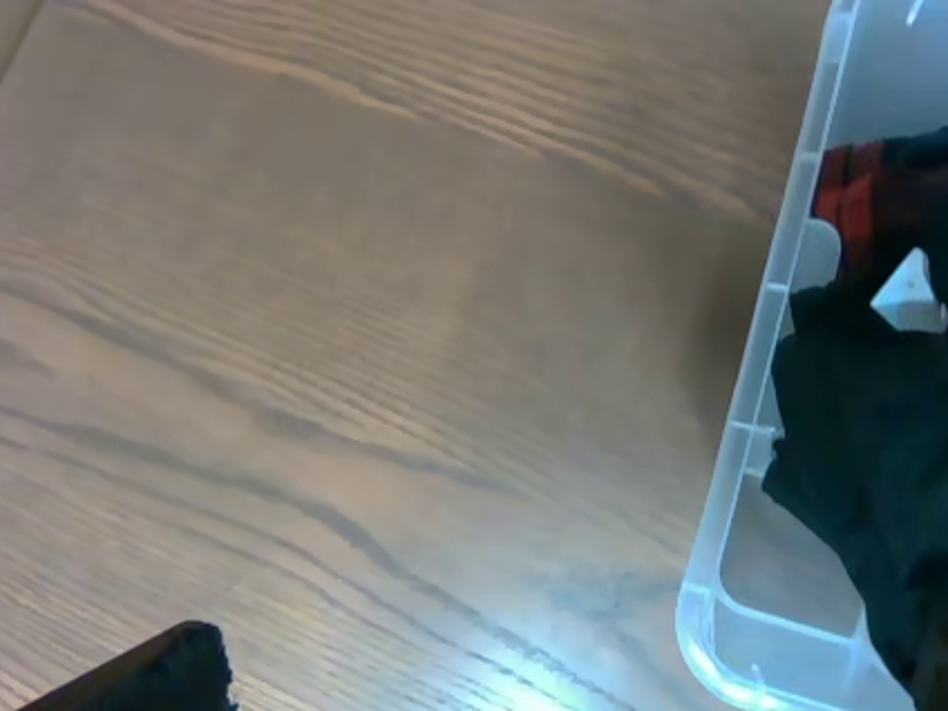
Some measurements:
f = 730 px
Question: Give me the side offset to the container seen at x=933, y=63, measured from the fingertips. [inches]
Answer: 6.1 inches to the right

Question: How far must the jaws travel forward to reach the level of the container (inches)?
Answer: around 10.1 inches

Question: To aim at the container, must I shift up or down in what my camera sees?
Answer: up

